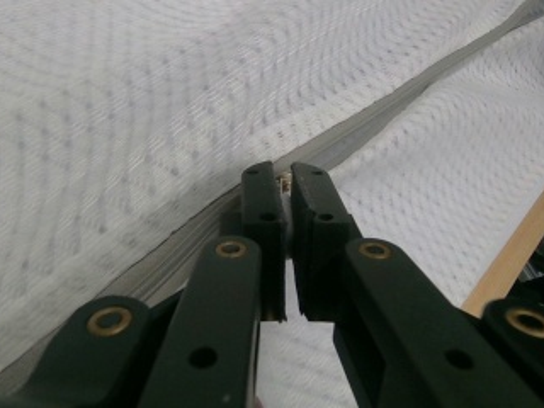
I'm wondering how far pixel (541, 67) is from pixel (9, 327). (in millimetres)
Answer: Straight line: 303 millimetres.
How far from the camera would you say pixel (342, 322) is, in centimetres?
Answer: The depth is 8.0 centimetres.
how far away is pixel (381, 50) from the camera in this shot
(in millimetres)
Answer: Depth: 192 millimetres.
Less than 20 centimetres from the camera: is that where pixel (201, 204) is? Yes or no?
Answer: yes
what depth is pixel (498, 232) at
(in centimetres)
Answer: 20.4 centimetres.
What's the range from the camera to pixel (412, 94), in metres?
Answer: Around 0.196 metres.
